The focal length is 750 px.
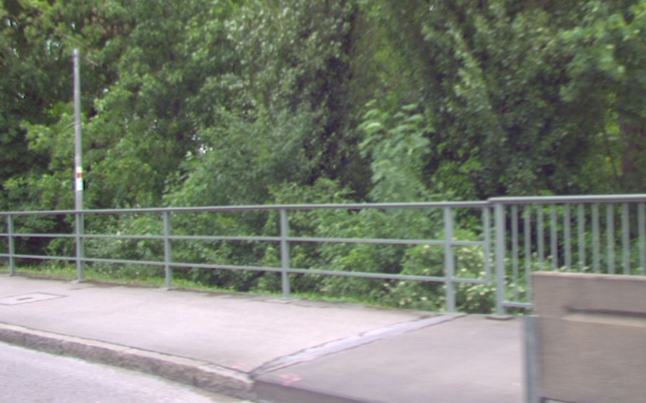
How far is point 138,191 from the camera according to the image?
1538cm

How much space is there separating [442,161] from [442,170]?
456mm

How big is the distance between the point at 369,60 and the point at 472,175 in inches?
194

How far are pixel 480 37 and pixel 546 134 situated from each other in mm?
1777

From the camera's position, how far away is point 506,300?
9040 mm

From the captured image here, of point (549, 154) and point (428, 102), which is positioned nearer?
point (549, 154)

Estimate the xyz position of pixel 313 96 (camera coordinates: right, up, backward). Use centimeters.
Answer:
(-18, 214, -1566)

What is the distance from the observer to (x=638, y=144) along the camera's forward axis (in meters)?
18.1

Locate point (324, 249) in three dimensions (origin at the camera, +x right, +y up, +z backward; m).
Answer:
(0.05, -0.73, -11.73)

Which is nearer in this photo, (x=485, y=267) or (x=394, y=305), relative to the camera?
(x=394, y=305)

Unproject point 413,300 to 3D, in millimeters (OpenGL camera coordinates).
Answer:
(1165, -1231, -9460)

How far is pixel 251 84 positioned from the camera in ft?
51.1

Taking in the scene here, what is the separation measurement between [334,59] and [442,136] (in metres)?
5.30

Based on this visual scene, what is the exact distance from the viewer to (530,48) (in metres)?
10.1

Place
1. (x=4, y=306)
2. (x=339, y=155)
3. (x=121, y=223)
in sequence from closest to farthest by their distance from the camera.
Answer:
(x=4, y=306), (x=121, y=223), (x=339, y=155)

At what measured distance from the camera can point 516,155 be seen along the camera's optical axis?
35.9ft

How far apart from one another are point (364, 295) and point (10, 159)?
17.0 m

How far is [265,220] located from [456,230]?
18.3 ft

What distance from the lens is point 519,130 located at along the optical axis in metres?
11.2

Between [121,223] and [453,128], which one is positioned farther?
[121,223]

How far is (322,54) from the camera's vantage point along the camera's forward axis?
1478 centimetres

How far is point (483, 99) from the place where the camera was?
10287mm

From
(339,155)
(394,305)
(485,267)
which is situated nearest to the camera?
(394,305)
